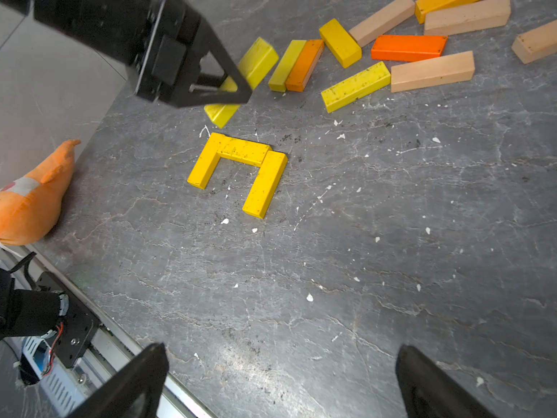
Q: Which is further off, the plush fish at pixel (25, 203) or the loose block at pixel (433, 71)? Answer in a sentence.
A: My answer is the plush fish.
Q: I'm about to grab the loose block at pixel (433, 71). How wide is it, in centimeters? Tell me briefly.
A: Somewhere near 3.3 centimeters.
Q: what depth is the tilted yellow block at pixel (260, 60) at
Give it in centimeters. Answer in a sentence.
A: That's 23.6 centimeters.
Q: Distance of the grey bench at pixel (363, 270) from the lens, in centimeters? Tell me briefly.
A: Roughly 26.4 centimeters from the viewpoint.
